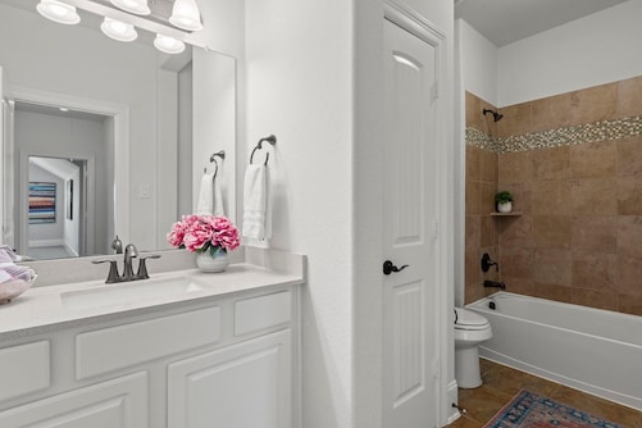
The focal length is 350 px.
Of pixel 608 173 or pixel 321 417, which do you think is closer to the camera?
pixel 321 417

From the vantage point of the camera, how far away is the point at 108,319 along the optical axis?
1086 mm

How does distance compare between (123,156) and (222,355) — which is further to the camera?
(123,156)

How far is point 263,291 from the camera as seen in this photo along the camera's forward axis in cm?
141

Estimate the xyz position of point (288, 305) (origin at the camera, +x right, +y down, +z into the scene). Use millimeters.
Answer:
(-130, 390, 1496)

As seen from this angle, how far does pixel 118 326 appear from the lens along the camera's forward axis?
1.11 meters

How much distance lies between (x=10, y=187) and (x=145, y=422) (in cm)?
101

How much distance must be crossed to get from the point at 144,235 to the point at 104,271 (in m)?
0.22

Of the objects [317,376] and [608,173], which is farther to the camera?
[608,173]

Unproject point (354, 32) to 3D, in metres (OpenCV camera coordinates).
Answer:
(0.13, -0.68, 1.28)

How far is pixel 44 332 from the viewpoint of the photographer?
1.00m

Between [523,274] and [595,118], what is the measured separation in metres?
1.46

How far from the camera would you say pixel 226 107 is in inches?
75.4

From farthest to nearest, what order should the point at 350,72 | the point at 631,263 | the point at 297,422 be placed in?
the point at 631,263
the point at 297,422
the point at 350,72

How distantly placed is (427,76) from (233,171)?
1150 millimetres

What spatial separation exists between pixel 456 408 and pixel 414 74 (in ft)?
6.08

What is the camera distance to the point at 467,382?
2239 mm

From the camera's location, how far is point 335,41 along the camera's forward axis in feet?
4.45

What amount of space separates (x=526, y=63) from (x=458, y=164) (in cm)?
125

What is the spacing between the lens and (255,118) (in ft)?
6.14

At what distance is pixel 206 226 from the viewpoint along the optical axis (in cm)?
167

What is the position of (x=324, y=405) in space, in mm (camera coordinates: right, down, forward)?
(22, 783, 1430)

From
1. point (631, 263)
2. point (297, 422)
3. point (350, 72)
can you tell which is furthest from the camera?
point (631, 263)
